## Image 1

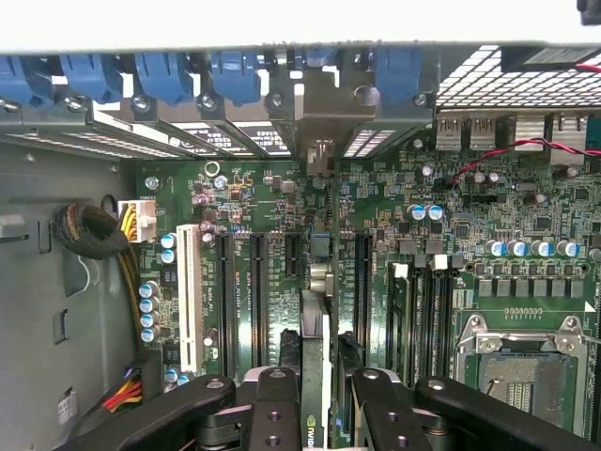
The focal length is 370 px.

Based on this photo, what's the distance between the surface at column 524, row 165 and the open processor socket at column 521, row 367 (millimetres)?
Roughly 119 mm.

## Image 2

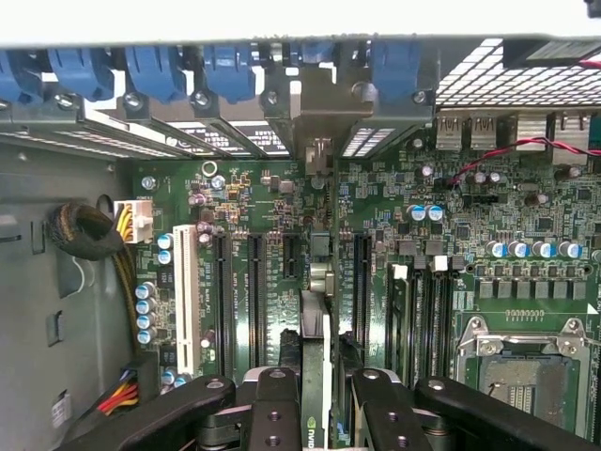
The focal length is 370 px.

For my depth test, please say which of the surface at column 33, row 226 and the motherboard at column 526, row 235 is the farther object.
The motherboard at column 526, row 235.

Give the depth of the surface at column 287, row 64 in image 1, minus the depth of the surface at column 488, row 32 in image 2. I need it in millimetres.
42 mm.

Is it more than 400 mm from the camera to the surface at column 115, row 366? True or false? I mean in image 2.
False.

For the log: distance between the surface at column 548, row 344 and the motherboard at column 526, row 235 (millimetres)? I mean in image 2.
Roughly 65 mm.

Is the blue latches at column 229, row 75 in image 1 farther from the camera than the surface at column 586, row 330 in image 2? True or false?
False.

